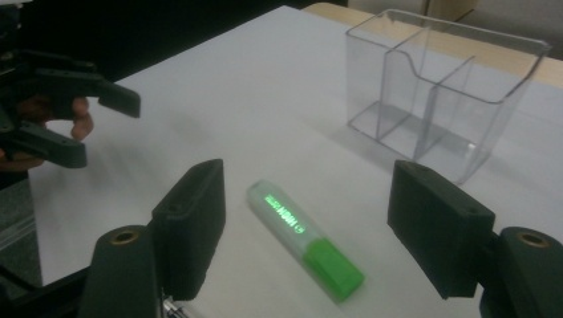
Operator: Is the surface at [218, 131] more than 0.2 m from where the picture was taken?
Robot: Yes.
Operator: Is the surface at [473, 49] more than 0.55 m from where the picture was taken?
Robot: No.
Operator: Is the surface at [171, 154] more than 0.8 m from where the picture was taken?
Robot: No.
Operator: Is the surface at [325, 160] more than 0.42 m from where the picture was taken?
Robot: No.
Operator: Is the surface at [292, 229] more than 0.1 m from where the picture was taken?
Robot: Yes.
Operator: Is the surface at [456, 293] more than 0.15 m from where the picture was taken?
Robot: No.
